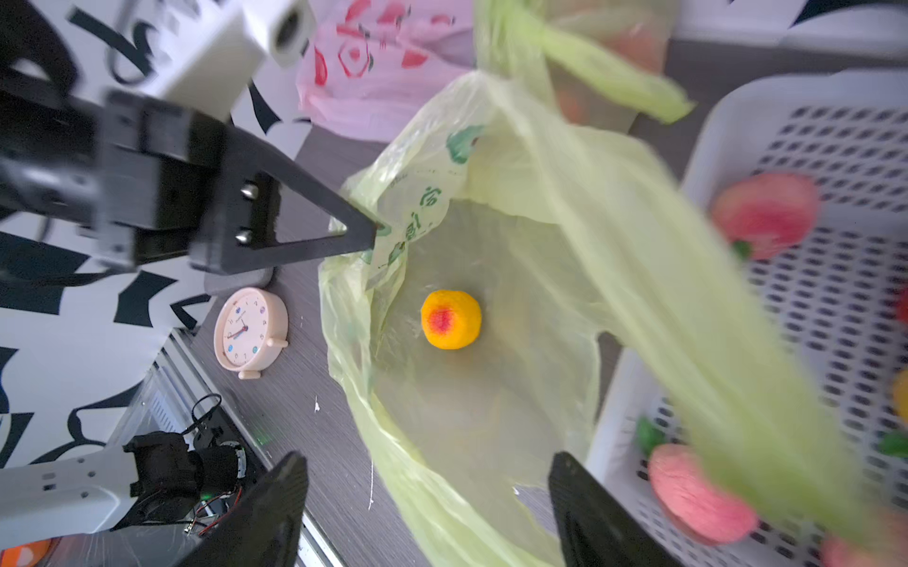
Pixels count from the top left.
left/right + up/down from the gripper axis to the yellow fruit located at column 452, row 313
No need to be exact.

right 14 millimetres, down 94 millimetres

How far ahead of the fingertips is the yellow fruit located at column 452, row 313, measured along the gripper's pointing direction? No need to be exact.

239 millimetres

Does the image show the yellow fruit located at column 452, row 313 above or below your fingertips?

above

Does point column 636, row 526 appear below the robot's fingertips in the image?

yes

